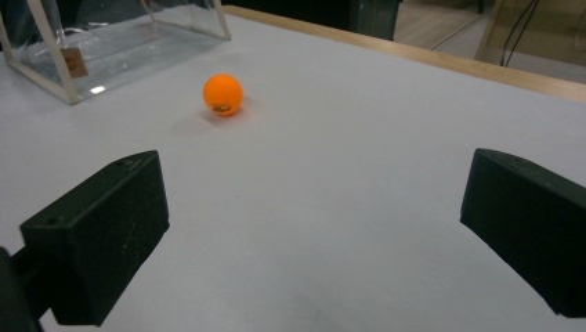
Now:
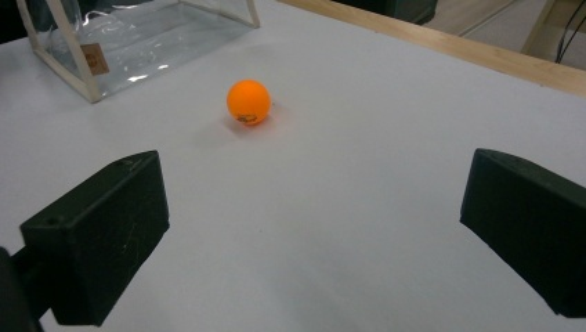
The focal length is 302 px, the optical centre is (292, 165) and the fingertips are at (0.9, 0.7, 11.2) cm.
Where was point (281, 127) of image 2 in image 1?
[255, 118]
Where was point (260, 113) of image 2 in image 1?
[234, 103]
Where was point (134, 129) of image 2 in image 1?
[114, 124]
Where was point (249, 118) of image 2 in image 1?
[224, 107]
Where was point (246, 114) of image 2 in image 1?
[221, 103]
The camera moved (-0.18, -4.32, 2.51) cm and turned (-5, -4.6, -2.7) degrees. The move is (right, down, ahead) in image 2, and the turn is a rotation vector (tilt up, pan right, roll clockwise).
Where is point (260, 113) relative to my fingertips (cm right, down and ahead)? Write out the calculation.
Same point in image 1: (234, 103)
Lens distortion: small
Without the rotation = (234, 103) rotated by (5, 4.6, 2.7) degrees = (261, 74)
Parallax in y = 74 - 113 = -39 px
Pixels from centre = 74 - 165 = -91 px
Depth = (focal length * move down - pixels from centre * move ahead) / parallax = (302 * (-4.32) - (-91) * 2.51) / (-39) = (-1304.64 - (-228.41)) / (-39) = -1076.23 / (-39) = 27.6 cm
Right of the camera = (x - centre x) * depth / focal length = (260 - 292) * 27.6 / 302 = -2.9 cm
Down from the camera = (y - centre y) * depth / focal length = (113 - 165) * 27.6 / 302 = -4.8 cm
Offset = (right, down, depth) - fingertips = (-2.9, -4.8, 27.6) - (0.9, 0.7, 11.2) = (-3.8, -5.5, 16.4) cm
Between the fingers? no
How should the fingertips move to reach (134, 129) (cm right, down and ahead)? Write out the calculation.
Same point in image 1: (114, 124)
Lens distortion: small
Without the rotation = (114, 124) rotated by (5, 4.6, 2.7) degrees = (145, 91)
Parallax in y = 91 - 129 = -38 px
Pixels from centre = 91 - 165 = -74 px
Depth = (focal length * move down - pixels from centre * move ahead) / parallax = (302 * (-4.32) - (-74) * 2.51) / (-38) = (-1304.64 - (-185.74)) / (-38) = -1118.9 / (-38) = 29.4 cm
Right of the camera ≈ -15.5 cm
Down from the camera ≈ -3.6 cm
Offset = (right, down, depth) - fingertips = (-15.5, -3.6, 29.4) - (0.9, 0.7, 11.2) = (-16.4, -4.3, 18.2) cm
Between the fingers? no
